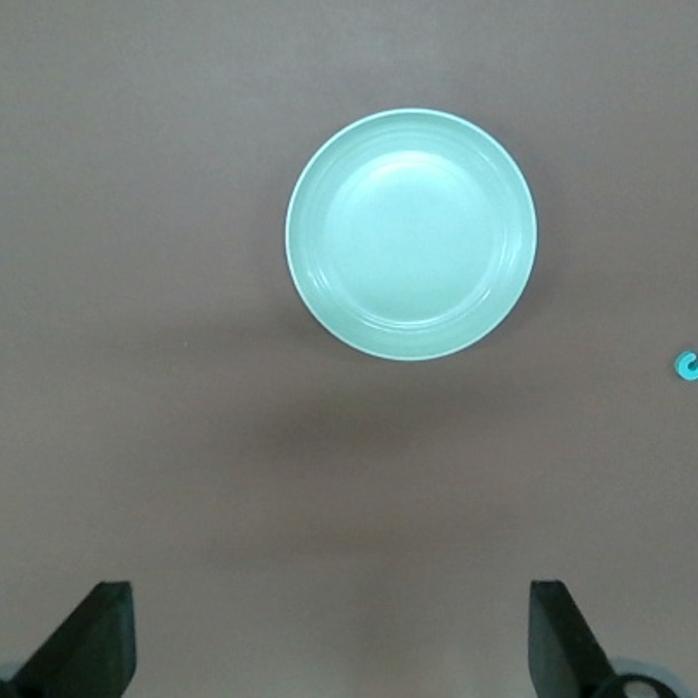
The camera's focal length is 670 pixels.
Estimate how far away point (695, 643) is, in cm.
65.3
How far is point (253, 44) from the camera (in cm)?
51.3
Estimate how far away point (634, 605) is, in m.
0.640
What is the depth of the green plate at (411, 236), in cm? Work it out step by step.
Physical span ≈ 19.7 cm
Opposite edges: (412, 109), (412, 361)
Span in pixels = 361 - 109 = 252 px
Distance = focal length × physical span / span in pixels = 670 × 19.7 / 252 = 52.4 cm
